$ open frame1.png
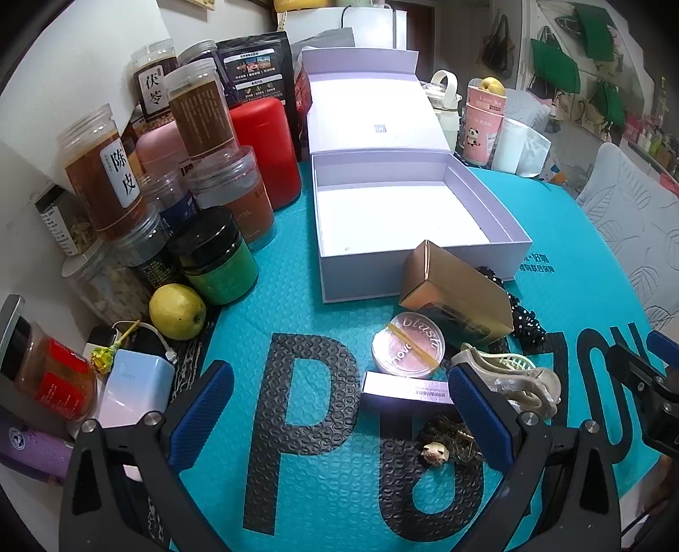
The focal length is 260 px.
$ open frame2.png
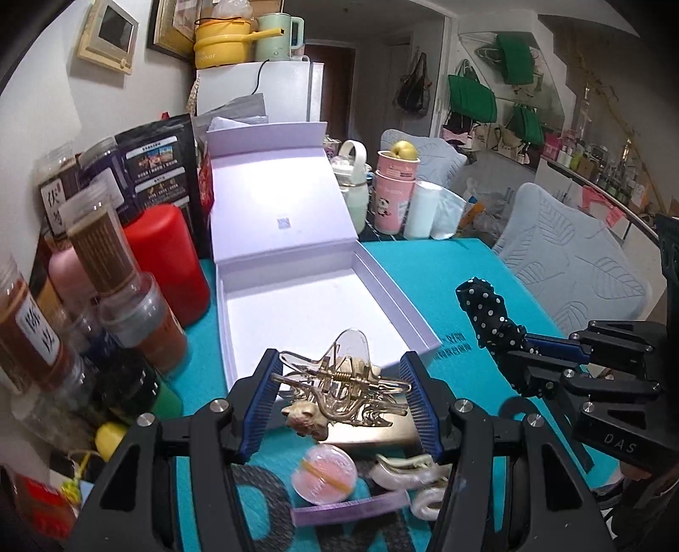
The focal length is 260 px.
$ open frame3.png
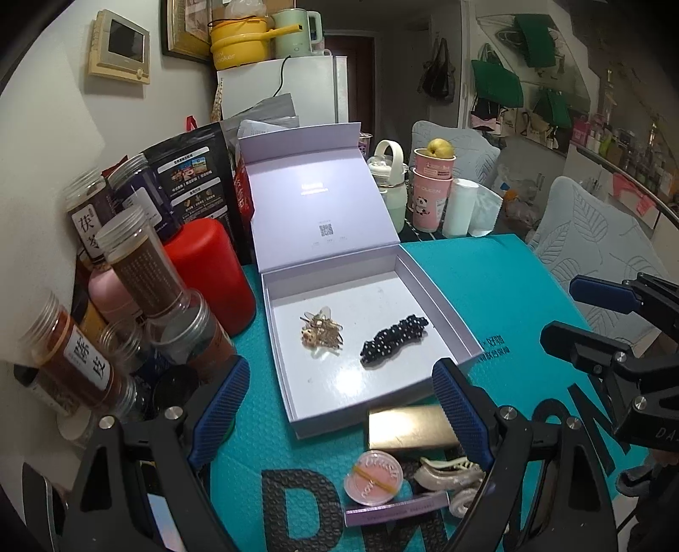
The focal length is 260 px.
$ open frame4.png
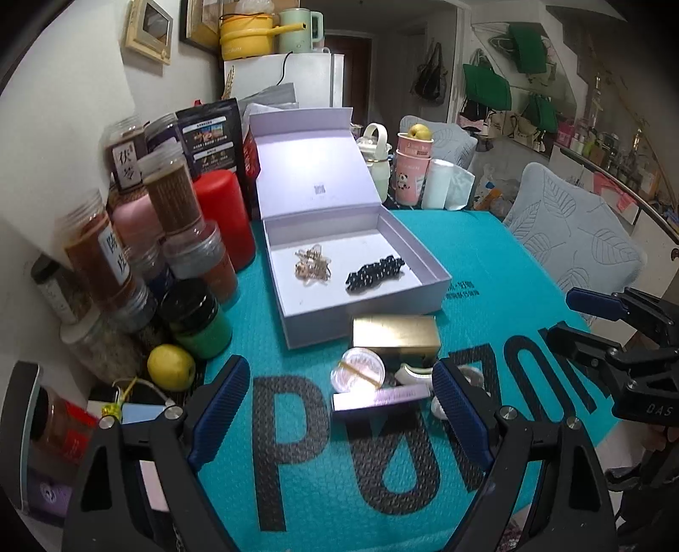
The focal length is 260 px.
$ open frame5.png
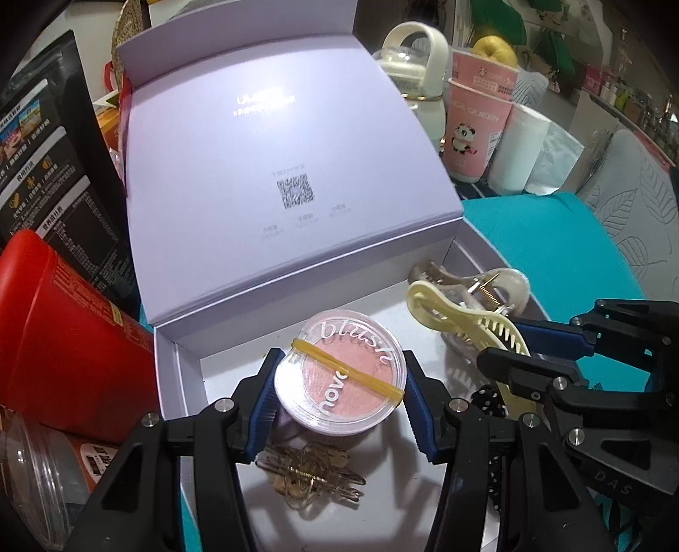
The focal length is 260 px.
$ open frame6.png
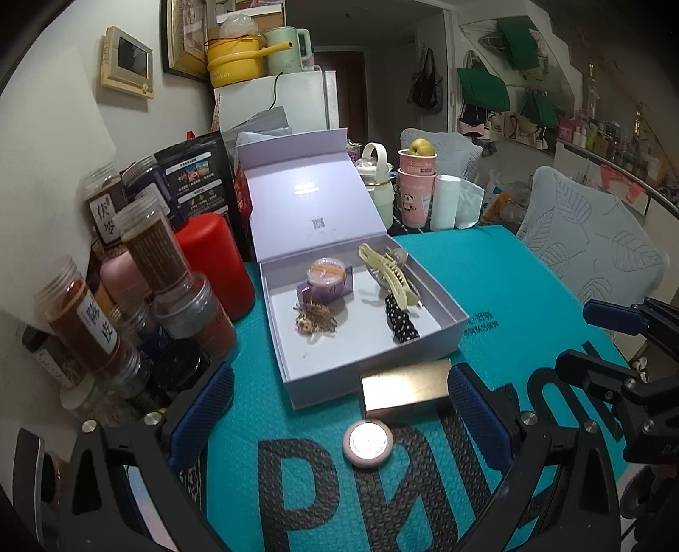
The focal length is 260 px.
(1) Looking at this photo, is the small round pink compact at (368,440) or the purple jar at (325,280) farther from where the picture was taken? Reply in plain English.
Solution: The purple jar is the more distant one.
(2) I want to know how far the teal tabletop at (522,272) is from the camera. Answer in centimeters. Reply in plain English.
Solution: It's roughly 41.7 centimetres from the lens.
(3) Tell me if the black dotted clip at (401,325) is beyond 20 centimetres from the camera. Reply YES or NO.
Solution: YES
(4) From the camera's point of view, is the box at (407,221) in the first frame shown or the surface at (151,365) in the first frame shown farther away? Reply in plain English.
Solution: The box at (407,221) in the first frame shown sits farther back.
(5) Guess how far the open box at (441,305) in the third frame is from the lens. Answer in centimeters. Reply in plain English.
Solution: Around 32.6 centimetres.
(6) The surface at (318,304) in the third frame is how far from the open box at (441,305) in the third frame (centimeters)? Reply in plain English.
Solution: 18.0 centimetres or so.
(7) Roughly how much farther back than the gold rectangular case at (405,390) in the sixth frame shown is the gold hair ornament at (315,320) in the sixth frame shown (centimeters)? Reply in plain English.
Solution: About 11.6 centimetres.
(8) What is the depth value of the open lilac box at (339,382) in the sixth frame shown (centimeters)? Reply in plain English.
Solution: It's 26.0 centimetres away.
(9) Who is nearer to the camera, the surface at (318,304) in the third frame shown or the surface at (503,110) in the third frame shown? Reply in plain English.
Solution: The surface at (318,304) in the third frame shown is closest.
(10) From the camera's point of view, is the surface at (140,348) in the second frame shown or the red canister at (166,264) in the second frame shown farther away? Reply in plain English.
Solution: The red canister at (166,264) in the second frame shown.
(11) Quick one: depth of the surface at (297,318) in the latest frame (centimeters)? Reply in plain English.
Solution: I'd say 35.9 centimetres.
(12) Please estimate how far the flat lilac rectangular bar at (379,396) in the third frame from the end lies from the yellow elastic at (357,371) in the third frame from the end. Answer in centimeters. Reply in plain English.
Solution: Roughly 4.2 centimetres in a straight line.
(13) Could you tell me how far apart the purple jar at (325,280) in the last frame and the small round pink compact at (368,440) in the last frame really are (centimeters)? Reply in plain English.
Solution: Looks like 20.5 centimetres.
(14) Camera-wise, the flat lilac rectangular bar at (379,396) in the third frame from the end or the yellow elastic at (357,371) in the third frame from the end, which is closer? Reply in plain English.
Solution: The flat lilac rectangular bar is closer.
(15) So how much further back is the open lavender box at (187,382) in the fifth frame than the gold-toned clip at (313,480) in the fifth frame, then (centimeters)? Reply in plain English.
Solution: Something like 2.8 centimetres.
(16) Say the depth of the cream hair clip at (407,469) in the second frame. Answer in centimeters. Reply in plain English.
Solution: Maybe 19.1 centimetres.
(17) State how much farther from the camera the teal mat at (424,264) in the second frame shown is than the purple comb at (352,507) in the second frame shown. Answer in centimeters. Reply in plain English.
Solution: Approximately 33.0 centimetres.
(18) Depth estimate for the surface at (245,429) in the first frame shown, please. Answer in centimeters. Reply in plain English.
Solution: I'd say 17.1 centimetres.
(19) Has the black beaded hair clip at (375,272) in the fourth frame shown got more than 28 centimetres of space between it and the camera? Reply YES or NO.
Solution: YES
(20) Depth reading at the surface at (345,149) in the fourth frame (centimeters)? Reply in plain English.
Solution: Close to 49.5 centimetres.
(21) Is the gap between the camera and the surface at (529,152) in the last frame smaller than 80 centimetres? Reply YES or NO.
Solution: NO
